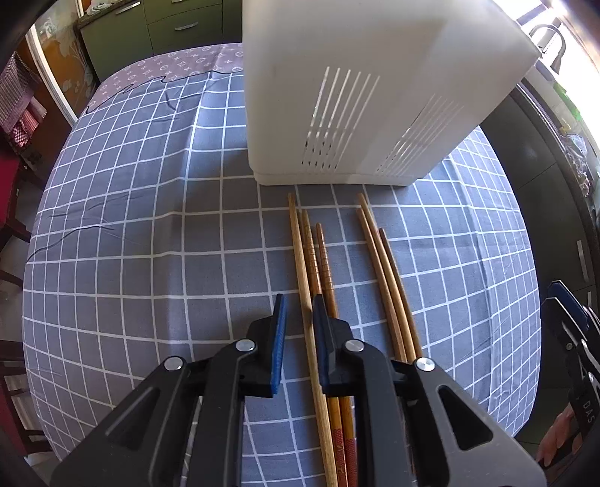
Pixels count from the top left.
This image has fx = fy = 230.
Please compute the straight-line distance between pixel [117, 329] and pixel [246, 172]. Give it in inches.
5.7 inches

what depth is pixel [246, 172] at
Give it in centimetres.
15.8 centimetres

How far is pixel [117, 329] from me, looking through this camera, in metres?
0.111 metres

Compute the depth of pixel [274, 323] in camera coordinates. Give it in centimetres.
9.4 centimetres

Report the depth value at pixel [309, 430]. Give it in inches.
4.3 inches

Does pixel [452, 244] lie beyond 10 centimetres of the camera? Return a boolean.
true

